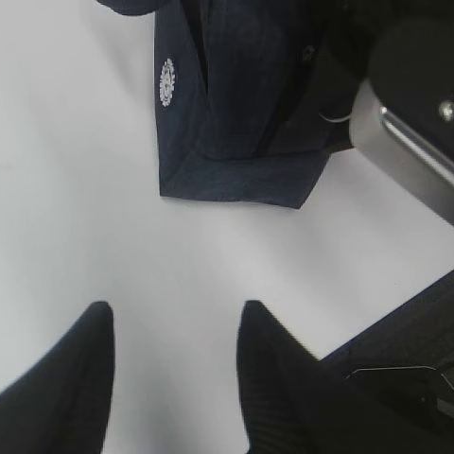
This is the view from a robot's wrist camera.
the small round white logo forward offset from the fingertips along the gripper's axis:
10 in
